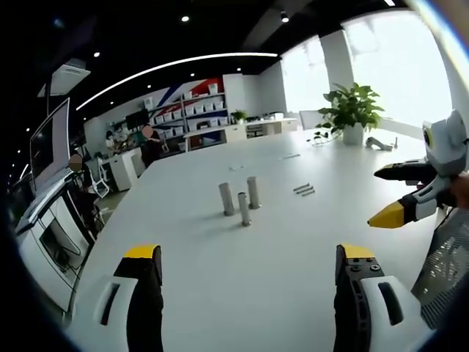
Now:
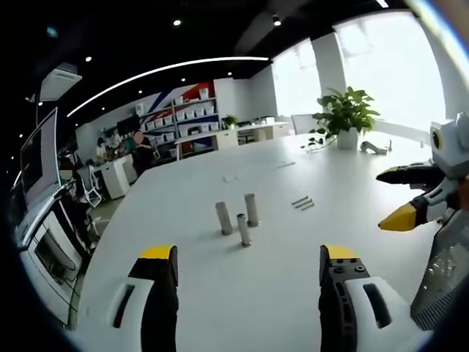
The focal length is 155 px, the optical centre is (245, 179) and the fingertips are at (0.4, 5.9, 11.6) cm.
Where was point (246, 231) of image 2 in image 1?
[246, 211]
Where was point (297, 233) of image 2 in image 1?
[297, 216]
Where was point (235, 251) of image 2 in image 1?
[235, 230]
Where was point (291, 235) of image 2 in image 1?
[291, 217]
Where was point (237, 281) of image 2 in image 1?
[235, 257]
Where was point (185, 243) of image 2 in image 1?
[187, 225]
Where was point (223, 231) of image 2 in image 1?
[225, 212]
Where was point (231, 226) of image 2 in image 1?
[233, 208]
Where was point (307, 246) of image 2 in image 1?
[307, 231]
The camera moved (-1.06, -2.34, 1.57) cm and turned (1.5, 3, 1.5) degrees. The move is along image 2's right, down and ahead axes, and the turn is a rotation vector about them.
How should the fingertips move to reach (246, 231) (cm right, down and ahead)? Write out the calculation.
In image 1: (246, 211)
Lens distortion: too large to triangulate
Depth: about 24.0 cm
Right of the camera: about 0.2 cm
Down from the camera: about 8.4 cm
From the fingertips = (right, down, depth) - fingertips = (0.2, 8.4, 24.0) - (0.4, 5.9, 11.6) = (-0.2, 2.5, 12.4) cm
Is that point where the fingertips would close? no
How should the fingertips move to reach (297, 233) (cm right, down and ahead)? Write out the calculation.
In image 1: (297, 216)
Lens distortion: too large to triangulate
Depth: about 25.8 cm
Right of the camera: about 9.6 cm
Down from the camera: about 9.8 cm
From the fingertips = (right, down, depth) - fingertips = (9.6, 9.8, 25.8) - (0.4, 5.9, 11.6) = (9.2, 3.9, 14.2) cm
Is that point where the fingertips would close? no
